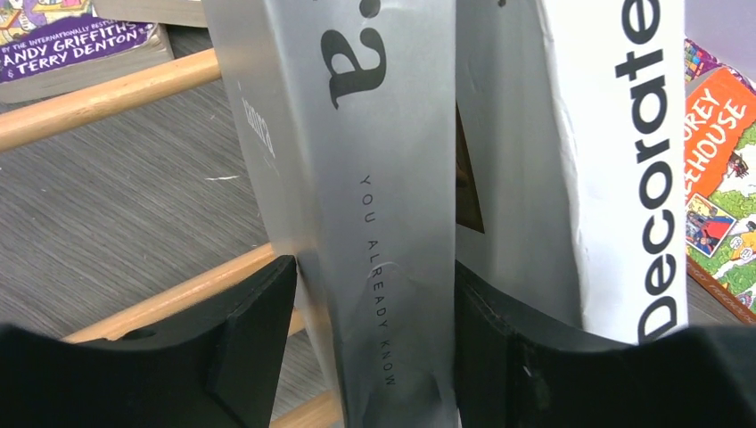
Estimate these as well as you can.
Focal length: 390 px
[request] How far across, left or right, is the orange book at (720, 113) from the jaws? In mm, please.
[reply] 287 millimetres to the right
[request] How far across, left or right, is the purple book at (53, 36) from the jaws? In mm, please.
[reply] 243 millimetres to the left
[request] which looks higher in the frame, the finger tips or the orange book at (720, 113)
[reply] the orange book at (720, 113)
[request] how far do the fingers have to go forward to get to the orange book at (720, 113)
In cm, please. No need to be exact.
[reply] 18 centimetres
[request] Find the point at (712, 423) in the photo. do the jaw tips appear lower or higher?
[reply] higher
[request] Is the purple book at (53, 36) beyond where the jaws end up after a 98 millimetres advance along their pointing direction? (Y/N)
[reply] Y
